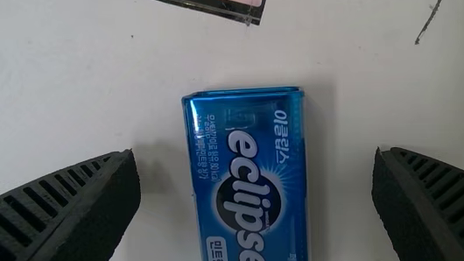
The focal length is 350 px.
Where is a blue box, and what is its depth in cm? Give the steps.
Pixel: (246, 144)
Edges: (196, 202), (305, 197)
Apparent size = sqrt((305 - 196)^2 + (202 - 197)^2) = 109 px
Physical size ≈ 3.6 cm
Distance from the camera = focal length * physical size / apparent size = 350 * 3.6 / 109 = 11.6 cm
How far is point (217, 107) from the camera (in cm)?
10.5
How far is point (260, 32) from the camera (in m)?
0.112
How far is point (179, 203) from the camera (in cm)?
13.1
